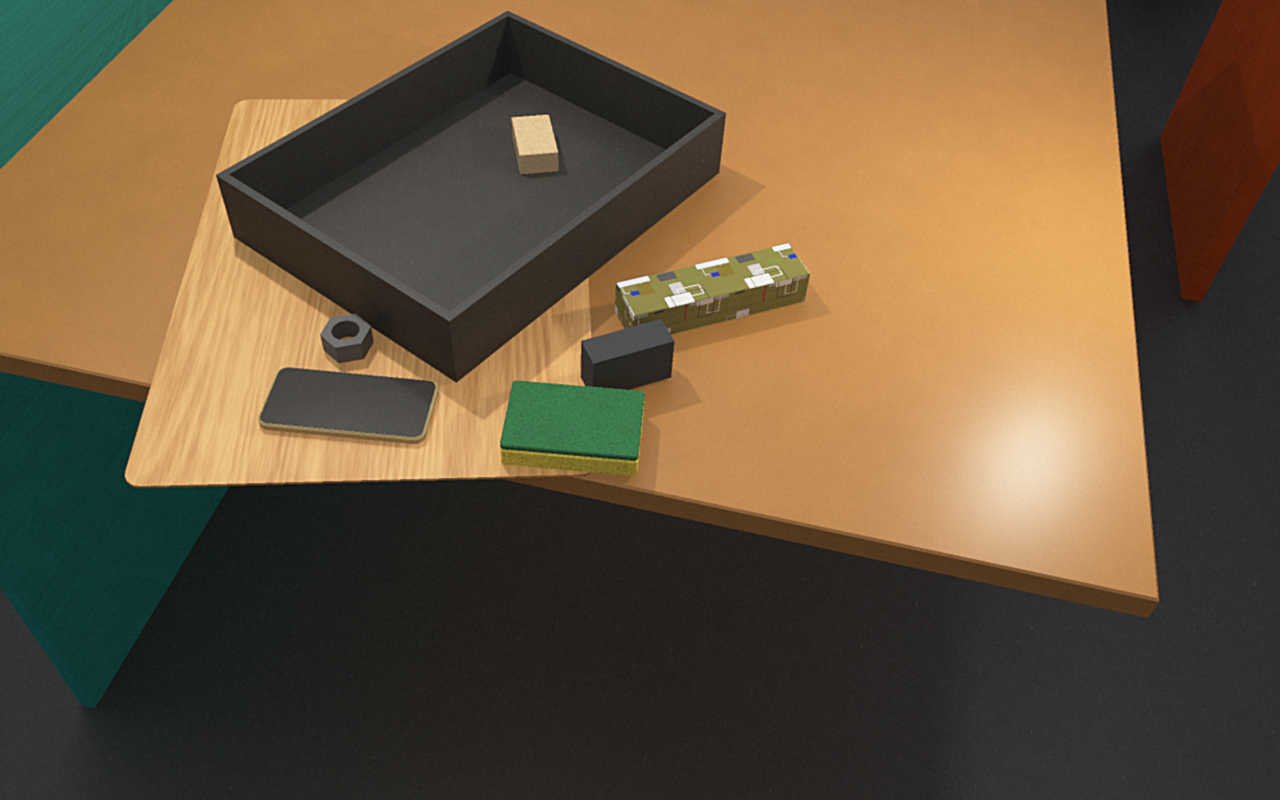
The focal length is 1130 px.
Question: farther from camera: the box at (534, 144) or the sponge at (573, 428)?
Answer: The box.

Question: farther from camera: the block at (628, 357) or the spot at (330, 96)?
Answer: The spot at (330, 96).

Question: farther from camera: the spot at (103, 234) or the phone at (349, 405)?
Answer: The spot at (103, 234).

Question: farther from camera: the spot at (201, 346) or the spot at (478, 94)?
Answer: The spot at (478, 94).

